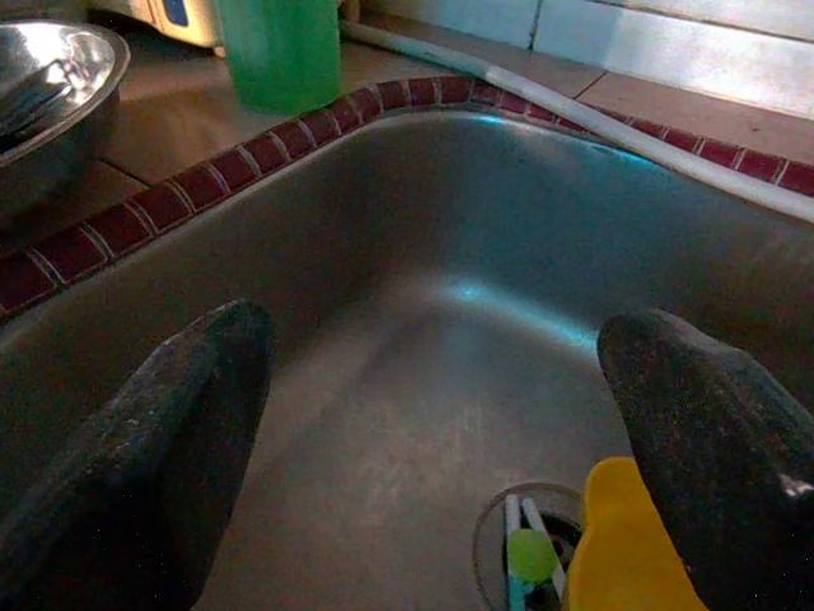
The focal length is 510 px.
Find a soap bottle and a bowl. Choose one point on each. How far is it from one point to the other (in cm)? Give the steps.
Soap bottle: at (281, 41), depth ≈ 25.0 cm
Bowl: at (52, 57), depth ≈ 24.1 cm
Offset in the image plane ≈ 10.8 cm
Depth offset = 25.0 − 24.1 = 0.9 cm
Total distance = √(offset in the image plane² + depth offset²) = √(10.8² + 0.9²) = 10.8 cm
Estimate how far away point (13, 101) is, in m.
0.233
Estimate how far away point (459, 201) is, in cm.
33.3
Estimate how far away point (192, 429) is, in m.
0.065
